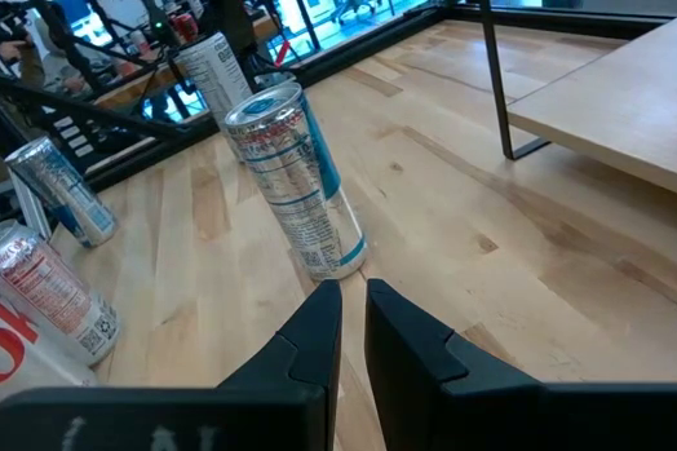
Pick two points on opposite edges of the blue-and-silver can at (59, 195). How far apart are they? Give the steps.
True span ≈ 5.2 cm
Opposite edges: (47, 207), (81, 176)
Apparent span = √((81 − 47)² + (207 − 176)²) = 46 px
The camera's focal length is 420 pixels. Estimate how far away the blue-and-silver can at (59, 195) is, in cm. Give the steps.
Depth = focal length × true span ÷ apparent span = 420 × 5.2 ÷ 46 = 47.5 cm
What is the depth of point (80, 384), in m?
0.263
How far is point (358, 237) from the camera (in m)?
0.294
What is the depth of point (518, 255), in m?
0.252
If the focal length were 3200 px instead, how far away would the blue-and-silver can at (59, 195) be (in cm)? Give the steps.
Depth = focal length × true span ÷ apparent span = 3200 × 5.2 ÷ 46 = 361.7 cm
